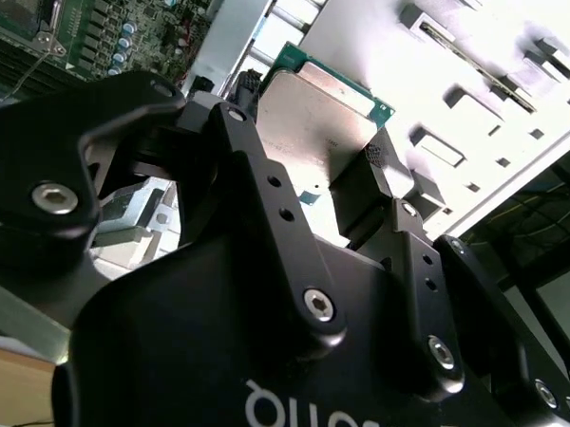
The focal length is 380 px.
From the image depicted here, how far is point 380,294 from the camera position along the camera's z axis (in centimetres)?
9.3

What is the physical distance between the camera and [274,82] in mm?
136

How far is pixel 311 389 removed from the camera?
0.065 meters

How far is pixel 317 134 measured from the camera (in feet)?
0.475

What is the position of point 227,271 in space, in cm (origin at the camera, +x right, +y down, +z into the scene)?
(-1.1, 1.2, 7.5)

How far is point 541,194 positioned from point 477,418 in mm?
1545

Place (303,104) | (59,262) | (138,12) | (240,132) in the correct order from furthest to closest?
(138,12) > (303,104) > (240,132) > (59,262)

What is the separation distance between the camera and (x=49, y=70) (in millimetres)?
306

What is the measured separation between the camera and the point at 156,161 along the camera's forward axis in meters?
0.111

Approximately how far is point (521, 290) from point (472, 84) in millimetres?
1311

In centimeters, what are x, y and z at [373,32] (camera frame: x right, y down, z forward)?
(7.2, -14.7, 30.5)

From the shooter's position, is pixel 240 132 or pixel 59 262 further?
pixel 240 132

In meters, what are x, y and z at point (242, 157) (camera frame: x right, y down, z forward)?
(-0.010, -0.014, 0.093)

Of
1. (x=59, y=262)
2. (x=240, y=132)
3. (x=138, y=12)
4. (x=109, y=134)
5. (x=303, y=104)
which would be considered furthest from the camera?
(x=138, y=12)

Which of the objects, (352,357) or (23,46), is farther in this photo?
(23,46)

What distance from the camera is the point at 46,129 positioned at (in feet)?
0.238

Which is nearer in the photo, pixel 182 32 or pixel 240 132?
pixel 240 132

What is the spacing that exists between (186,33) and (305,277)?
285 mm

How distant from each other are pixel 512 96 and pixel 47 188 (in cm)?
37.1

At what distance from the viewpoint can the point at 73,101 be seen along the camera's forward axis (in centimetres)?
8.3

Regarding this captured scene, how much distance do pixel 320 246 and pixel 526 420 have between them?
2.46 inches

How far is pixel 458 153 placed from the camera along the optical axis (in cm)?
37.9

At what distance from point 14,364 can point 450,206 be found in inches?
47.17
